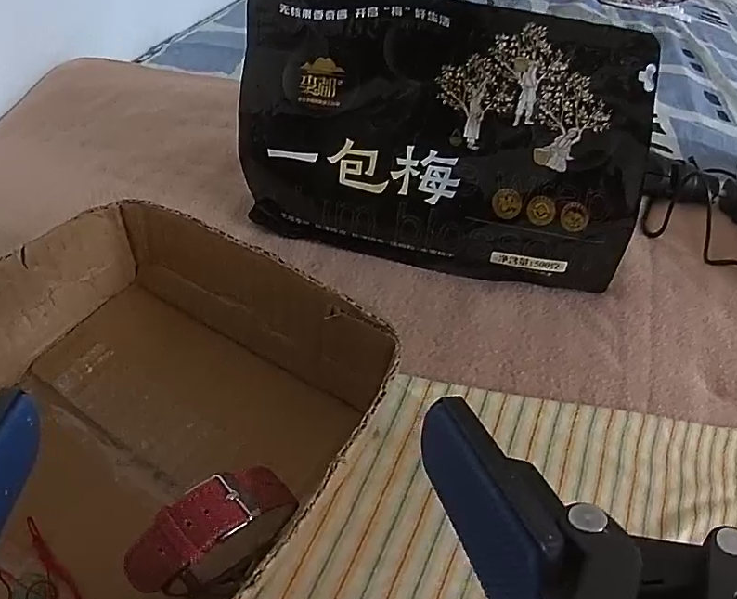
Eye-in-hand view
Looking through the camera, the spot at <148, 220> is about 266 mm away.
The estimated depth of the spot at <226, 360> from the camera is 272 mm.
In the real scene, the spot at <226, 360> and the spot at <618, 241> are separated by 225 mm, point to point.
Measured point to point, the spot at <148, 220> and the spot at <271, 148> are 91 mm apart.
By my estimate, the spot at <375, 236> is 339 mm from the camera.
Subtracting the depth of the spot at <595, 449> from that of the spot at <453, 103> gives 43 mm.
